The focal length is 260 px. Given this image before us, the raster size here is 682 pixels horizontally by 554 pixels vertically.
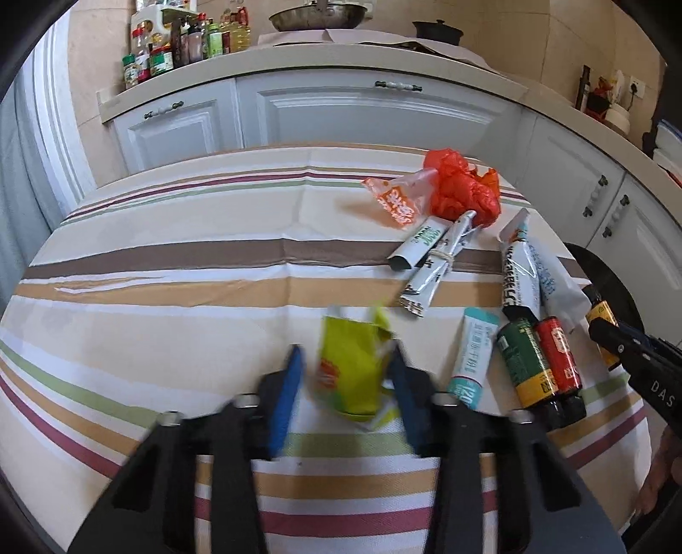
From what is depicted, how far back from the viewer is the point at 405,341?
143mm

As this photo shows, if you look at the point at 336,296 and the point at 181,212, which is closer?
the point at 336,296

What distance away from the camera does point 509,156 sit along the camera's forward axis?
648 millimetres

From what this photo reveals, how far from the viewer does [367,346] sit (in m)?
0.106

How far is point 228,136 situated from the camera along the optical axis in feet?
1.770

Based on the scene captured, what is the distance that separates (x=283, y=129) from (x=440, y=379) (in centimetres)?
65.8

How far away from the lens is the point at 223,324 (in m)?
0.145

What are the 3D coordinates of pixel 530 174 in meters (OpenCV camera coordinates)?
(0.551, -0.333, 0.581)

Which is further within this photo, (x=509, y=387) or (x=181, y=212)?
(x=181, y=212)

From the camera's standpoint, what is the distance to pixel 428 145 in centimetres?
63.4

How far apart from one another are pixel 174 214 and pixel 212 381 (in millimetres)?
195

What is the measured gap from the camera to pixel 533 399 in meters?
0.103

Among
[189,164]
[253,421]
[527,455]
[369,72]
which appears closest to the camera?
[527,455]

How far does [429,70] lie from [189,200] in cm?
60.7

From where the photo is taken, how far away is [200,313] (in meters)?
0.149

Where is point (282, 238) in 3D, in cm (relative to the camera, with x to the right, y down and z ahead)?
(-4.9, -3.8, 19.8)

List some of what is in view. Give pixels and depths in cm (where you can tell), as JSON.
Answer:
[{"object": "dark lidded pot", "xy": [436, 30]}, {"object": "pale counter", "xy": [298, 56]}, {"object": "metal pan", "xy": [317, 16]}, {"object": "striped tablecloth", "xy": [170, 264], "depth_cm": 17.6}]

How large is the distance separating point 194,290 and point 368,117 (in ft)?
2.000
